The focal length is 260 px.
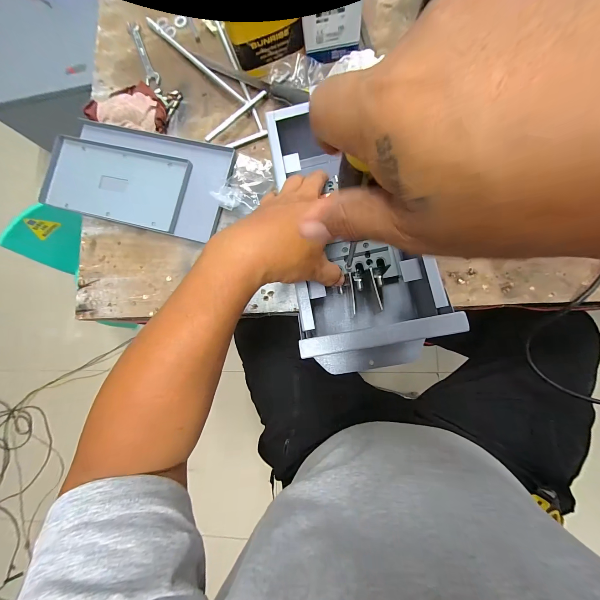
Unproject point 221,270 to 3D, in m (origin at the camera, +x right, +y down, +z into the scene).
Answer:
(-0.063, -0.024, 0.213)

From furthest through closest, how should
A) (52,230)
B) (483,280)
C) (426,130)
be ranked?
1. (52,230)
2. (483,280)
3. (426,130)

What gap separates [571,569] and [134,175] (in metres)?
0.656

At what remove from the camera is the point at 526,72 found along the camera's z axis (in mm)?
72

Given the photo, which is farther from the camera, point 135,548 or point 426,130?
point 135,548

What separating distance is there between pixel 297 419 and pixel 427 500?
0.240 metres

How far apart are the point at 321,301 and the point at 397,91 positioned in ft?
1.000

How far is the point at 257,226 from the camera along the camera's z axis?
222mm

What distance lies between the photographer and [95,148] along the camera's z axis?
0.451 metres

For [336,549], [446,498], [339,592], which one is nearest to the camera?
[339,592]

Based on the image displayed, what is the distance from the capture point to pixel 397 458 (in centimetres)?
30.3

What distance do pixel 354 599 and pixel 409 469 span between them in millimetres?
142

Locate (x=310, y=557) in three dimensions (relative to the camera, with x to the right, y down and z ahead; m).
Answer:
(0.009, 0.205, 0.211)

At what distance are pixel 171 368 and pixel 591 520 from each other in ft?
5.111

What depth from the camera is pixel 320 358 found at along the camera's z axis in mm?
376

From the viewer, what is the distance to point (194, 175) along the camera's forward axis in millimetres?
437

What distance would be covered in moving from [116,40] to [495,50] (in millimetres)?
715

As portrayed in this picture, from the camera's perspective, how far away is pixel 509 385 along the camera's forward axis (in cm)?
44.0

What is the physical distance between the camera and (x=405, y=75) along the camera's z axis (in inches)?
3.22

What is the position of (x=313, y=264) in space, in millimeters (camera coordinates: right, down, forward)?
(13, -34, 254)

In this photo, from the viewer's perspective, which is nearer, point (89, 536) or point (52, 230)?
point (89, 536)

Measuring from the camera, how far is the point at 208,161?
44.2 centimetres
